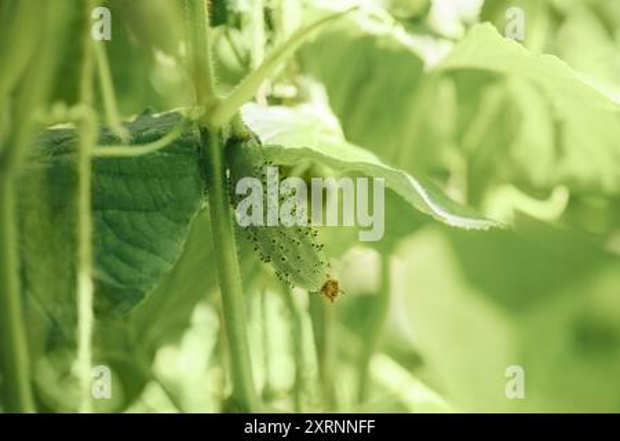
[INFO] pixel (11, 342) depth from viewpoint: 0.525 metres
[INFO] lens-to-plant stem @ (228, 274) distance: 0.546 metres
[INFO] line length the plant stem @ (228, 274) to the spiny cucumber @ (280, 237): 0.025 metres
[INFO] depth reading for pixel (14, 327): 0.525 metres
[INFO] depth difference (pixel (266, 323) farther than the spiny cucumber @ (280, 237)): 0.178 metres
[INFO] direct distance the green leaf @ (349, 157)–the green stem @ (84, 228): 0.093 metres
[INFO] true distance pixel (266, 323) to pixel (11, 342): 0.226 metres
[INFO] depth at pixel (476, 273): 0.502 metres
